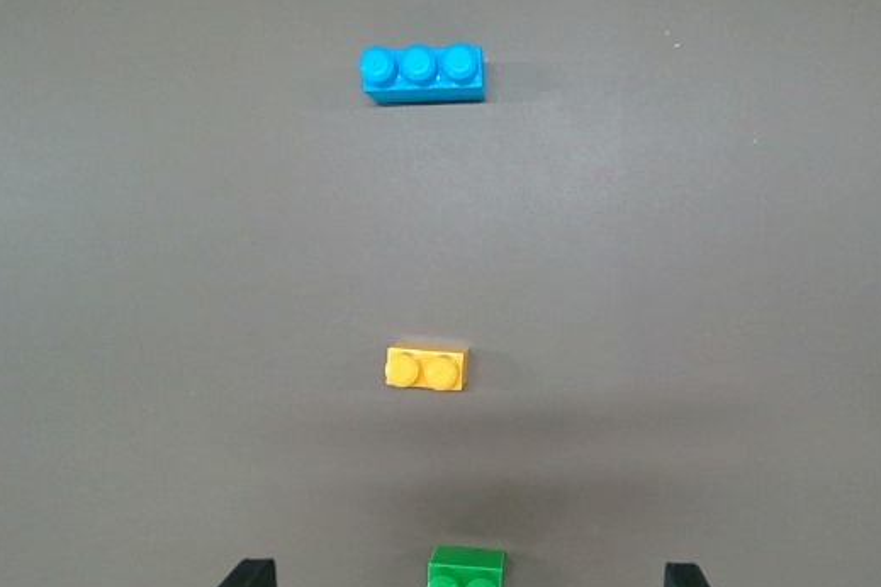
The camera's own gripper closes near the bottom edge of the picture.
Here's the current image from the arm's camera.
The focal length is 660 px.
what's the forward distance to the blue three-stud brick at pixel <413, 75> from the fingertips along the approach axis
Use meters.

0.367 meters

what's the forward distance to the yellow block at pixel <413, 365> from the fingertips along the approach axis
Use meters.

0.364 meters

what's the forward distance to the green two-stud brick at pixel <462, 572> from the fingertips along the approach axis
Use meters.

0.376 meters

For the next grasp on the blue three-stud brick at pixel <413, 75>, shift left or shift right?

Left

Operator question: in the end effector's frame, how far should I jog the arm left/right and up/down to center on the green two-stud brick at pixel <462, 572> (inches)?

Left by 1.3 inches, down by 6.9 inches

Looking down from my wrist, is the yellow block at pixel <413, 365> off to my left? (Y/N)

Y

